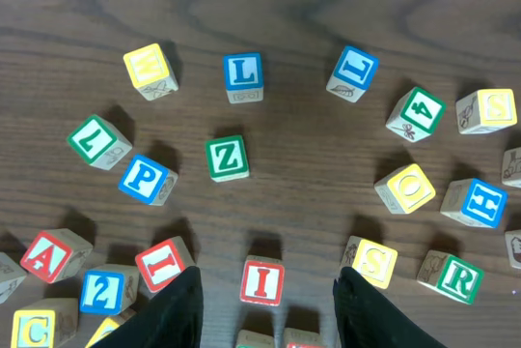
Which is horizontally closer to the image's left edge, the yellow cube seen at (404, 188) or the green cube seen at (227, 158)? Answer in JSON.
=> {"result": "the green cube"}
If the green cube seen at (227, 158) shifted slightly left in the frame, would the horizontal distance between the green cube seen at (227, 158) and the yellow cube seen at (404, 188) shrink? Answer in JSON.
=> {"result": "no"}
